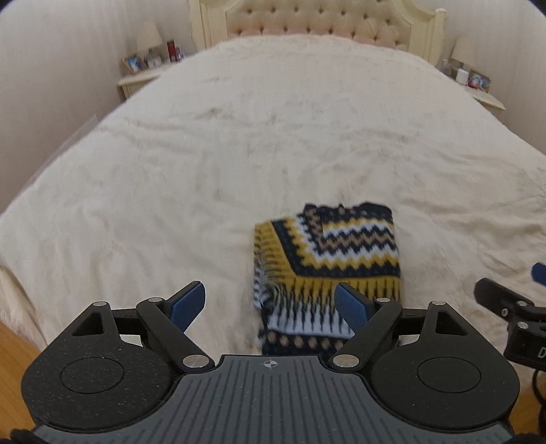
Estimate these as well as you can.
If you measured straight from the bed at (205, 164) to the spot at (419, 47) with a ruler, what would you get (cm)? Leave out the unit.
178.7
If you measured straight from the spot at (224, 230) to the spot at (249, 391) with a ruler, what would you get (cm)? Leave out the unit.
33.7
If you measured straight from the spot at (242, 307) to the spot at (260, 164) with a ruler, what would you get (cm)? Leave out the unit.
28.1
If you measured straight from the spot at (330, 309) to the spot at (460, 105) with a ruler, what would you get (cm)? Leave out the unit.
103.8
Please report the distance between the lens and the bed at (205, 164). I need it in cm. Leave out the unit.
46.9
